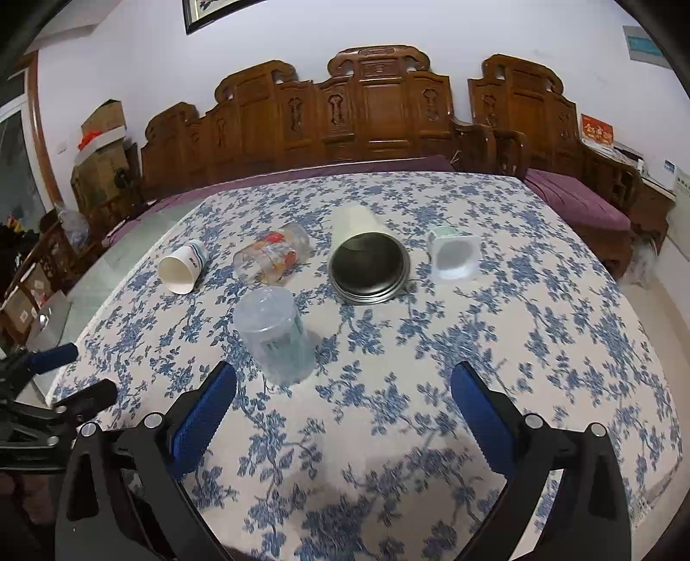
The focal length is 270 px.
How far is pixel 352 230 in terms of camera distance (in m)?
0.276

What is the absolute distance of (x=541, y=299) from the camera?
0.273 m

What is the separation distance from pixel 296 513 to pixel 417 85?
5.020ft

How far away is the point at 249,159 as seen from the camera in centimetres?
132.8

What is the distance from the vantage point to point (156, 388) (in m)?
0.245

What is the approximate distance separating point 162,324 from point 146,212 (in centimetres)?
155.0

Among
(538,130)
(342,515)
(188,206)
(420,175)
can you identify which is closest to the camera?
(342,515)

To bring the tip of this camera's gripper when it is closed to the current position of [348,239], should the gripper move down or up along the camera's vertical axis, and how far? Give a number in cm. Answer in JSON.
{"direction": "up", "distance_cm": 8.8}

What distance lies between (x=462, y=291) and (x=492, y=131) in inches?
26.65

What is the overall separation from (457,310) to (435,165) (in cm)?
100.6

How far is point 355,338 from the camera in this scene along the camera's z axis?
277 millimetres

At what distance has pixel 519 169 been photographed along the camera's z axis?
0.669 meters

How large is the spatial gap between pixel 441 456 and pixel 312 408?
12.1 cm

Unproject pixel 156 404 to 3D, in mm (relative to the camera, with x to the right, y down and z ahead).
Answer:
(-215, 131, 229)

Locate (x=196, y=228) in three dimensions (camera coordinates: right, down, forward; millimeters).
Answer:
(-373, -159, 591)

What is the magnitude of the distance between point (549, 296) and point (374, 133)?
1210mm

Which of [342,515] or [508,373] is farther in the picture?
[508,373]

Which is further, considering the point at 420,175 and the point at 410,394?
the point at 420,175

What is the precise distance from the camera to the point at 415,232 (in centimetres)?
42.2

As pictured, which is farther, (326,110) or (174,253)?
(326,110)

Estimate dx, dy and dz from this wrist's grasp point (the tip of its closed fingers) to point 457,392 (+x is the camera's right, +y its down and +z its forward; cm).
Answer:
(5.0, 0.9, -2.3)

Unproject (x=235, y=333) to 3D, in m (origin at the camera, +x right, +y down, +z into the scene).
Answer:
(-0.132, 0.052, 0.302)

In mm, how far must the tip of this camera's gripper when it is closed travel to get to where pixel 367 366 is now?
127

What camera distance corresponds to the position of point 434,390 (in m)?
0.218

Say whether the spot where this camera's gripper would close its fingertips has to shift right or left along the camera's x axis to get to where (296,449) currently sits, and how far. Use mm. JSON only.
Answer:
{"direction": "left", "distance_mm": 40}

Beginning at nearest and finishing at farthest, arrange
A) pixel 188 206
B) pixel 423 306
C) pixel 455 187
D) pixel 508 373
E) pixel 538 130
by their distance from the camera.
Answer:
pixel 508 373
pixel 423 306
pixel 455 187
pixel 188 206
pixel 538 130

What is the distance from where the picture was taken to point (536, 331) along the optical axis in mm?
241
